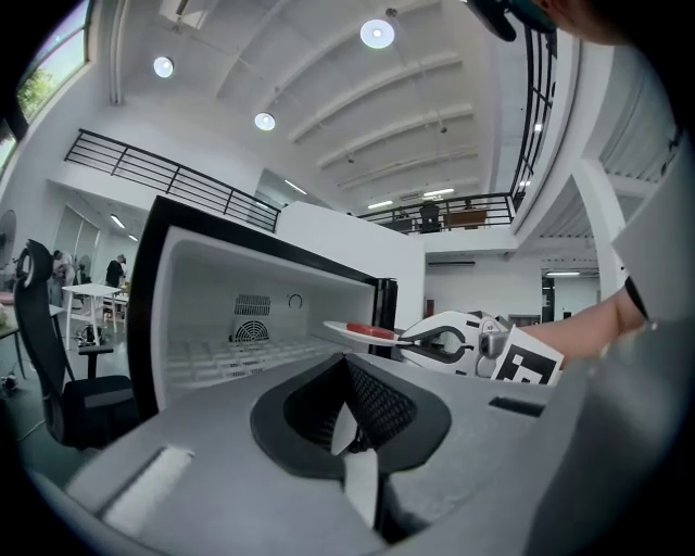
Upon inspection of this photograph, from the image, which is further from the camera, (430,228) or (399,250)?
(430,228)

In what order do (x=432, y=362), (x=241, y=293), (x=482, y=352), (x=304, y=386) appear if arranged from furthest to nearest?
(x=241, y=293), (x=432, y=362), (x=482, y=352), (x=304, y=386)

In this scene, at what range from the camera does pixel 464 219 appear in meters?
3.139

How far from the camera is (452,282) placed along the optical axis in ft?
11.596

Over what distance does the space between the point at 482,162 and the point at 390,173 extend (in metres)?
3.101

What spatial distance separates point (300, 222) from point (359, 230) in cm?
173.6

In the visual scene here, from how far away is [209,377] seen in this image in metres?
0.151

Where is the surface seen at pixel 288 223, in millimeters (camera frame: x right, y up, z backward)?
(-1544, 1379, -4042)

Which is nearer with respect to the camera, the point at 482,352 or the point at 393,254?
the point at 482,352

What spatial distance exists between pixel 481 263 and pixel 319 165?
6.005 m

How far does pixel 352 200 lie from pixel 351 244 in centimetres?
511.7

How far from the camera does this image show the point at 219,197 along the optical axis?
10.533 ft

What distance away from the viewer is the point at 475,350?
0.159m

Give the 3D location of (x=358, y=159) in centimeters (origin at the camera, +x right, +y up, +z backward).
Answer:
(39.8, 405.0, -497.4)

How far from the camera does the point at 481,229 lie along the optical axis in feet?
9.277

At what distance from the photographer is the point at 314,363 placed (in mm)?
93

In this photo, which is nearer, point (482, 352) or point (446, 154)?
point (482, 352)

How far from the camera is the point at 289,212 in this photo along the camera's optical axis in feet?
13.625

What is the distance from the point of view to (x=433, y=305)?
3.195 m

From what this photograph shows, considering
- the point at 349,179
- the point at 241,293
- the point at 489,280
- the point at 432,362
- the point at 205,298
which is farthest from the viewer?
the point at 349,179

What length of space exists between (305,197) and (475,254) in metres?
5.576

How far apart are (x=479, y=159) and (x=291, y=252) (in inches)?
255.87

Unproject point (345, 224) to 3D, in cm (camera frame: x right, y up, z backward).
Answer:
(-2.9, 97.5, -301.2)
